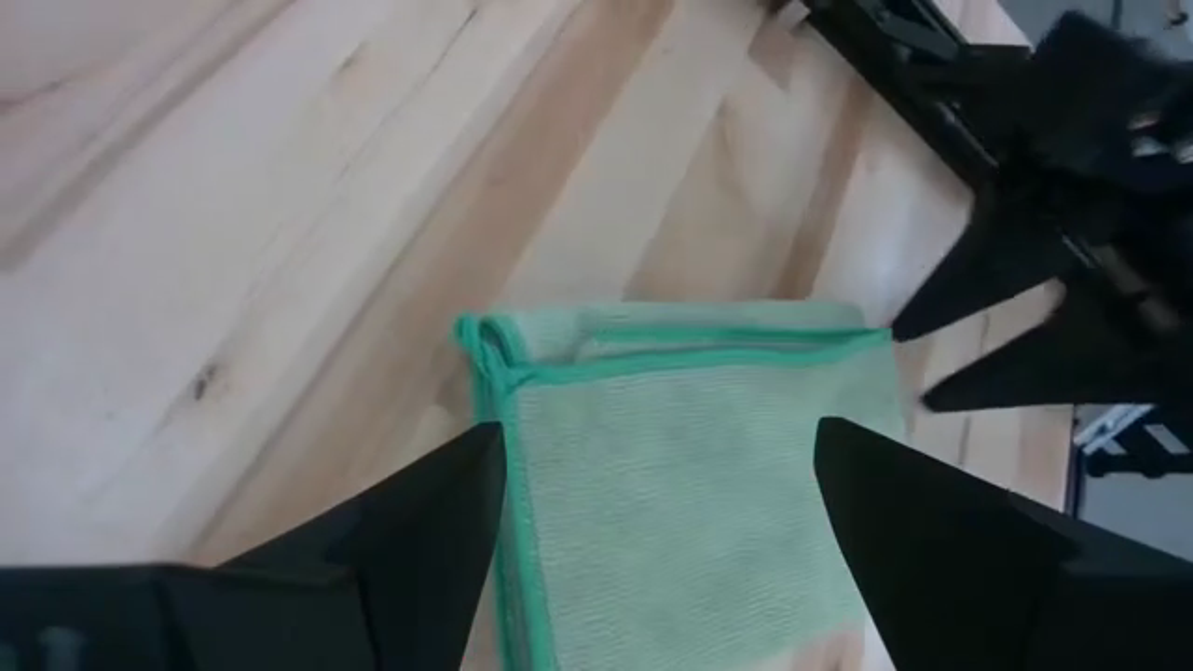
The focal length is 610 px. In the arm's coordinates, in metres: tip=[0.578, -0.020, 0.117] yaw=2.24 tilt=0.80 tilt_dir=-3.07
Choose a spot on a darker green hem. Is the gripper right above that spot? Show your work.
Darker green hem: pixel (502, 403)
Spot straight below the gripper: (470, 482)
Offset right in the picture ≈ 0.008 m
Offset up in the picture ≈ 0.027 m
Picture right, in the arm's axes = (cos(yaw), sin(yaw)) = (cos(2.24), sin(2.24)) = (-0.620, 0.784)
Picture up, in the arm's axes = (-sin(yaw), cos(yaw)) = (-0.784, -0.620)
Move = offset right × picture right + offset up × picture up = 0.008 × (-0.620, 0.784) + 0.027 × (-0.784, -0.620) = (-0.026, -0.010) m
New position = tip + move = (0.578, -0.020) + (-0.026, -0.010) = (0.552, -0.030) m
Length of the move = √((-0.026)² + (-0.010)²) = 0.028 m
Lined up (within 0.02 m)? 0.028 ≥ 0.02, so no
